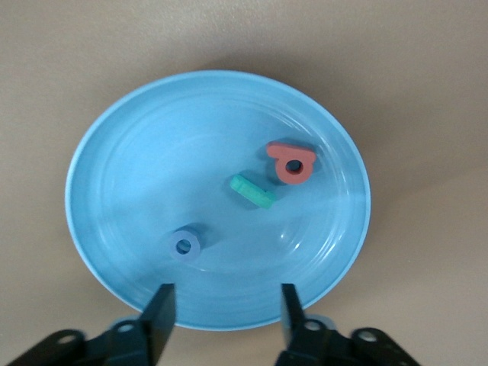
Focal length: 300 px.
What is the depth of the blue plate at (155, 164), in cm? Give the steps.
Actual span ≈ 19.1 cm
Edge pixels: (65, 200), (370, 200)
Span in the image = 370 − 65 = 305 px
Depth = focal length × actual span ÷ span in the image = 300 × 19.1 ÷ 305 = 18.8 cm
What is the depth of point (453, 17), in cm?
17.0
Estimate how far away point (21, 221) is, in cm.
21.3
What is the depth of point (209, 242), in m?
0.221
